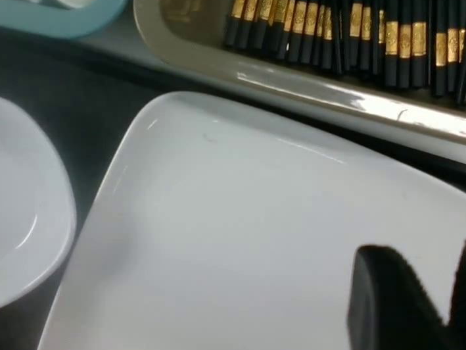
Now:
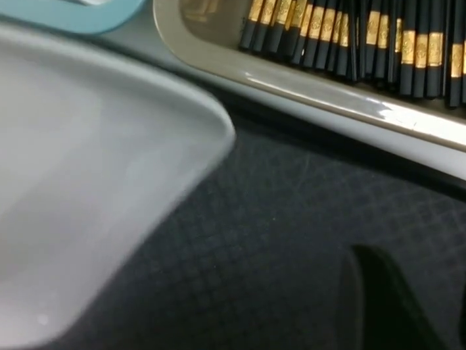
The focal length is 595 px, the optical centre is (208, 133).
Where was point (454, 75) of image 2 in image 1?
[439, 64]
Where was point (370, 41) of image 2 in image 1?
[353, 33]
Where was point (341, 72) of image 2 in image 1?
[326, 66]
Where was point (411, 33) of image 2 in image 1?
[394, 23]
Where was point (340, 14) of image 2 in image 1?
[322, 8]
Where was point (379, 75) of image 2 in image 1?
[364, 67]
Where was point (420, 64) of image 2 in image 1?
[404, 55]
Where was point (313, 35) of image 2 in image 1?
[297, 30]
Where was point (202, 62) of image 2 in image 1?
[185, 61]
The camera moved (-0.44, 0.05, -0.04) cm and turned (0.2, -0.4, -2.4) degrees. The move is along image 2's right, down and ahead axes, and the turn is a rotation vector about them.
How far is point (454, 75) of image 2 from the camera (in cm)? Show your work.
Match in image 1: (439, 64)
Lens distortion: small
Corrected for the turn = (439, 64) rotated by (-0.2, 0.4, 2.4) degrees = (446, 76)
Shift in x = 446 - 454 = -8 px, too small to triangulate
Depth ~ 34.7 cm
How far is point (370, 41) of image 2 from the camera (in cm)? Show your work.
Match in image 1: (353, 33)
Lens distortion: small
Corrected for the turn = (353, 33) rotated by (-0.2, 0.4, 2.4) degrees = (361, 41)
Shift in x = 361 - 370 = -9 px, too small to triangulate
Depth ~ 35.5 cm
